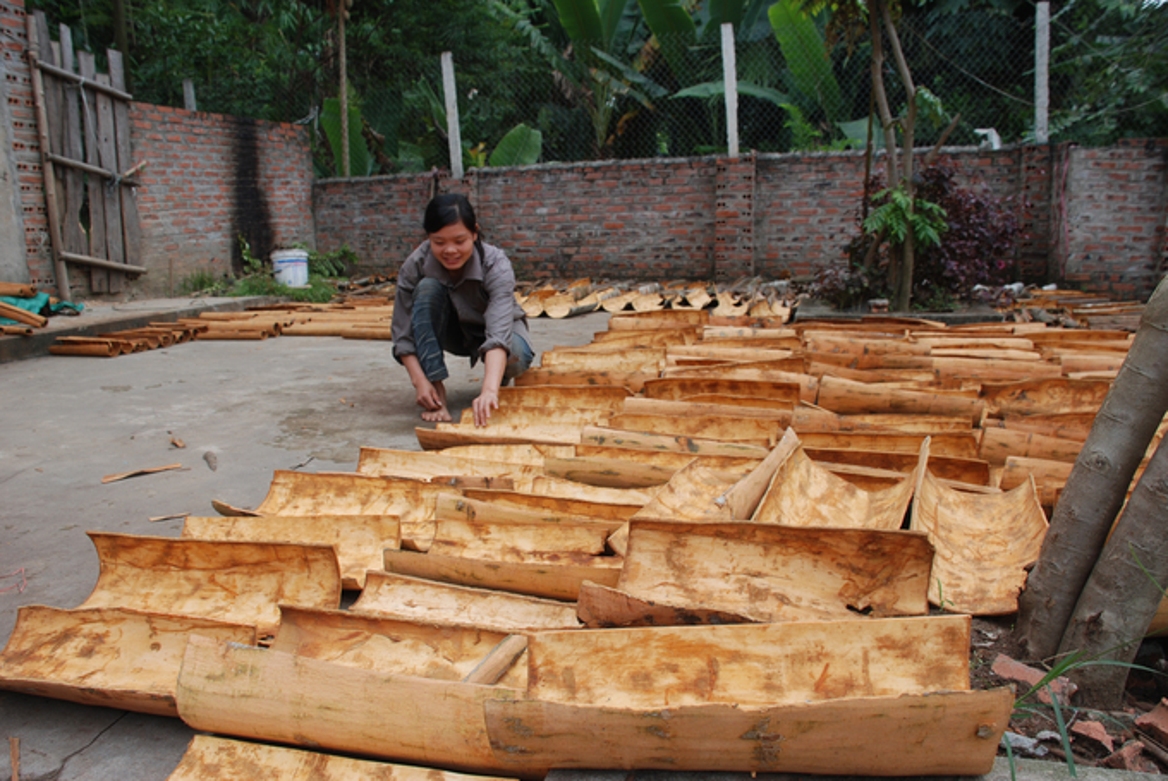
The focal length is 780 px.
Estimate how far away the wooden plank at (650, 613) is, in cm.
130.3
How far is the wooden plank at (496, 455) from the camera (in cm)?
246.9
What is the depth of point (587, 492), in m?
2.15
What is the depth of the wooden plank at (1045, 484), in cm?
213.5
